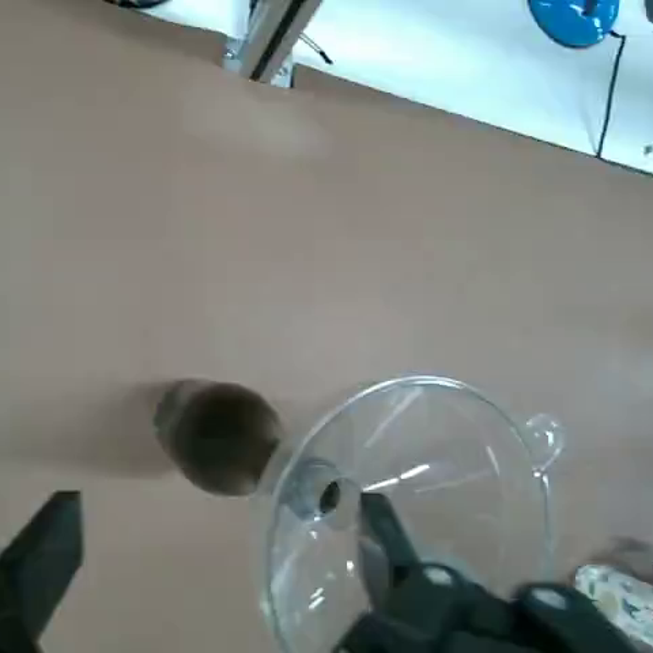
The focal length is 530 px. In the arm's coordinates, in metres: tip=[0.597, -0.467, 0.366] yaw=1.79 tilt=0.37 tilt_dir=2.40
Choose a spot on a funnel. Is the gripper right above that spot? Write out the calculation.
Funnel: pixel (412, 505)
Spot straight below the gripper: (132, 416)
Gap right in the picture ≈ 0.173 m
Gap up in the picture ≈ -0.050 m
Picture right, in the arm's axes = (cos(yaw), sin(yaw)) = (cos(1.79), sin(1.79)) = (-0.217, 0.976)
Picture up, in the arm's axes = (-sin(yaw), cos(yaw)) = (-0.976, -0.217)
Move = gap right × picture right + gap up × picture up = 0.173 × (-0.217, 0.976) + (-0.050) × (-0.976, -0.217) = (0.011, 0.180) m
Target = tip + move = (0.597, -0.467) + (0.011, 0.180) = (0.608, -0.287) m
Length of the move = √(0.011² + 0.180²) = 0.180 m
Lined up (within 0.02 m)? 0.180 ≥ 0.02, so no
